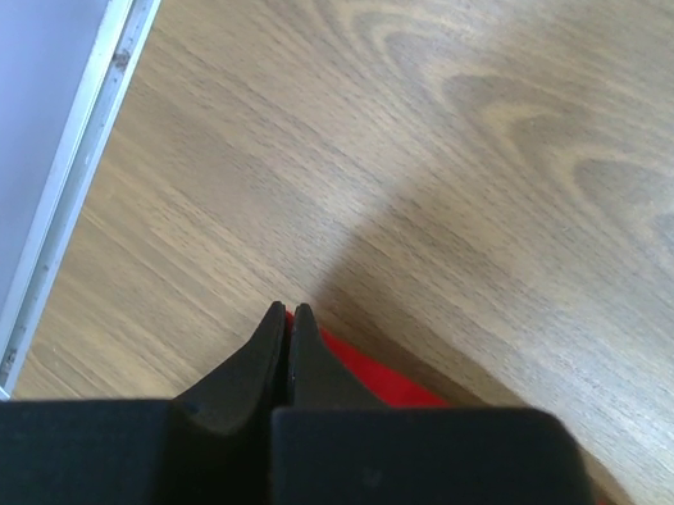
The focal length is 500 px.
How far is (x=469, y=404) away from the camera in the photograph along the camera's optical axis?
0.180 meters

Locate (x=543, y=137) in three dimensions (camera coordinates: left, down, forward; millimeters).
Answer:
(-59, -33, 146)

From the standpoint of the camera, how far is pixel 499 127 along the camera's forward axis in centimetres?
14.9

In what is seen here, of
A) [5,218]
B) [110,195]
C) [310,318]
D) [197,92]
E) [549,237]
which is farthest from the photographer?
[5,218]

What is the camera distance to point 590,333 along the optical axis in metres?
0.159

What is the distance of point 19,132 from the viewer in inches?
8.42

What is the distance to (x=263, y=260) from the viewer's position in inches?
7.43

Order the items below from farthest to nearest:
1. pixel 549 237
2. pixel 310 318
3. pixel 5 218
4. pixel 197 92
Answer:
pixel 5 218 > pixel 197 92 > pixel 549 237 > pixel 310 318

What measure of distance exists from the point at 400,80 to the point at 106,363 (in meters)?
0.186

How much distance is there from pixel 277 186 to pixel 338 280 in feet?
0.131

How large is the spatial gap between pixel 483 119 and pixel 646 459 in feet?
0.399

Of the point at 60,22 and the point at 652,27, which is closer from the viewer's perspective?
the point at 652,27

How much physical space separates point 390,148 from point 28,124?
0.538 ft

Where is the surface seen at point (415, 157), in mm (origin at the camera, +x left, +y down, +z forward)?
(-25, -30, 159)

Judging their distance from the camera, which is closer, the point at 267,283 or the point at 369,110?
the point at 369,110

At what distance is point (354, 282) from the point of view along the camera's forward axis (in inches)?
7.07

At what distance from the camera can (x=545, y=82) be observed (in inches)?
5.59

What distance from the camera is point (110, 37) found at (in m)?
0.202

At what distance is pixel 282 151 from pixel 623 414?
14.1 cm

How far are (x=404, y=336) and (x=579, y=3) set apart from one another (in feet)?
0.372

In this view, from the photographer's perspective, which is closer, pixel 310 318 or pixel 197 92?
pixel 310 318

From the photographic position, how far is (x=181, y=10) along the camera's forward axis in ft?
0.553

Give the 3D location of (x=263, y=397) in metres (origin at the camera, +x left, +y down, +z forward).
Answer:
(0.012, 0.023, 0.080)
